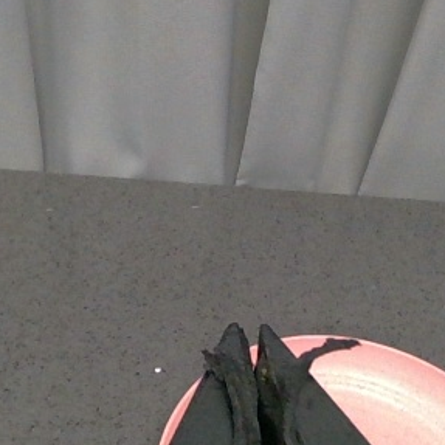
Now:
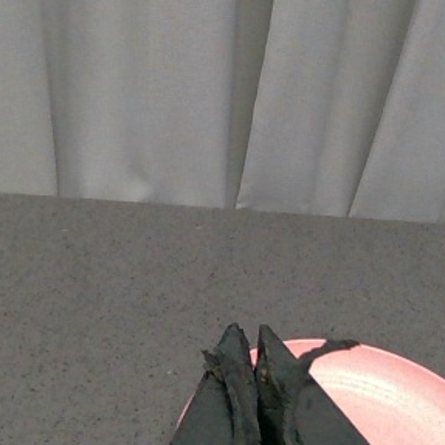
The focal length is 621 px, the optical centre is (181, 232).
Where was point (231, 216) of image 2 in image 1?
[230, 194]
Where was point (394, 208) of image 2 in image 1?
[407, 186]
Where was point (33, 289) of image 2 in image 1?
[12, 275]
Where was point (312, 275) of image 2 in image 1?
[317, 260]
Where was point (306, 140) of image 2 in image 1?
[312, 111]
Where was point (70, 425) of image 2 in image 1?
[46, 430]
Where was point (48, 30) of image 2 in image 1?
out of view
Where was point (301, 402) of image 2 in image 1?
on the gripper
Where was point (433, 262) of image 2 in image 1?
out of view
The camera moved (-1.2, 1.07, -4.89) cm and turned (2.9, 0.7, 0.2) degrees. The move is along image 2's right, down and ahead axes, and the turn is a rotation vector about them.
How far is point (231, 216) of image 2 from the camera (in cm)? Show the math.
Same point in image 1: (230, 194)
Lens distortion: small
Without the rotation = (230, 194) rotated by (-2.9, -0.7, -0.2) degrees = (222, 225)
Parallax in x = 222 − 231 = -9 px, too small to triangulate
Estimated depth ≈ 68.0 cm
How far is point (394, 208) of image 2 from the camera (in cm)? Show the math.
Same point in image 1: (407, 186)
Lens distortion: small
Without the rotation = (407, 186) rotated by (-2.9, -0.7, -0.2) degrees = (398, 217)
Parallax in y = 217 − 208 = 9 px, too small to triangulate
Estimated depth ≈ 68.3 cm
